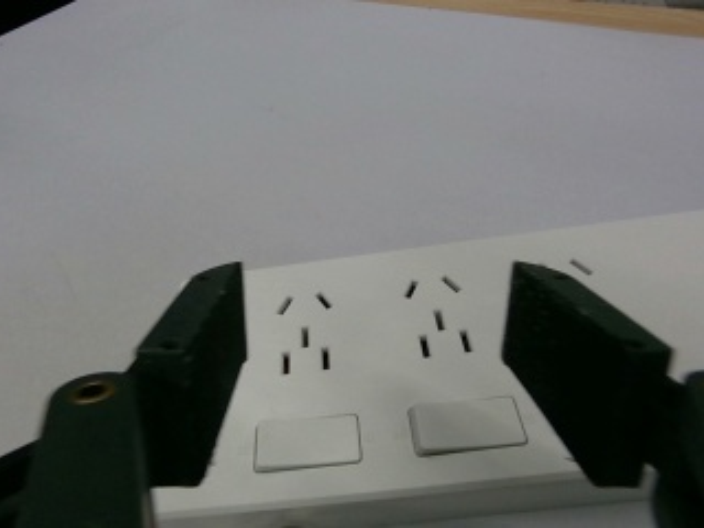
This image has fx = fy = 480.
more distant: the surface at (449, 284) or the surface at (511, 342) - The surface at (449, 284).
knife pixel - Not in the image.
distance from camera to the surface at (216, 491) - 12.5 centimeters.
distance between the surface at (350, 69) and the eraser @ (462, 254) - Not found.
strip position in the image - (485, 331)
